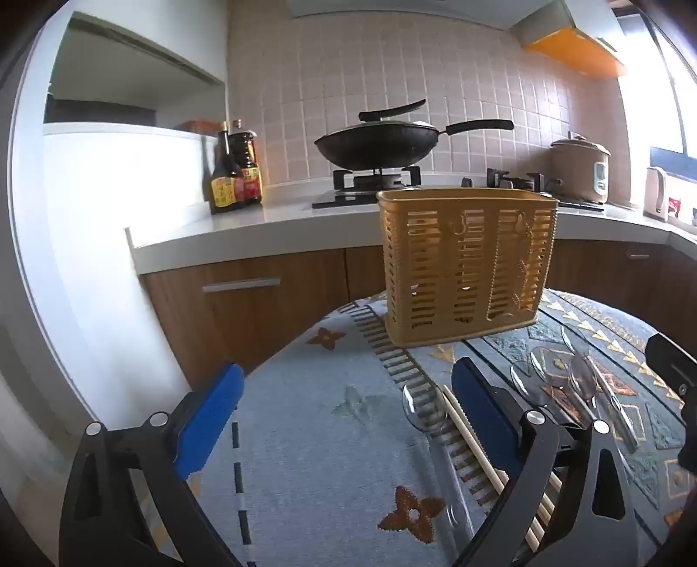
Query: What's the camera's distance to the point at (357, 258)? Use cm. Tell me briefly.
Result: 40.9 cm, roughly.
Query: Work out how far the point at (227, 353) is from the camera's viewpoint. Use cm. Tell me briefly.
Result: 48.7 cm, roughly.
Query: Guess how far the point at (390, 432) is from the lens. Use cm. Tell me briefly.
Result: It's roughly 18.0 cm from the lens.
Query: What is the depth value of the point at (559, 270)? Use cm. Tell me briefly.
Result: Depth: 42.1 cm.
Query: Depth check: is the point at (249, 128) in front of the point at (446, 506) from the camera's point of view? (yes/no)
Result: No.
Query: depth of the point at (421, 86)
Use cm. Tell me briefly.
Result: It's 74.7 cm away.
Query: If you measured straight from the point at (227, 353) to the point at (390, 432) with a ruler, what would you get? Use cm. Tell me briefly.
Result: Just about 41.0 cm.
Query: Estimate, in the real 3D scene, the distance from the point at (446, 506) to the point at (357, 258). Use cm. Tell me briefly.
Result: 34.6 cm
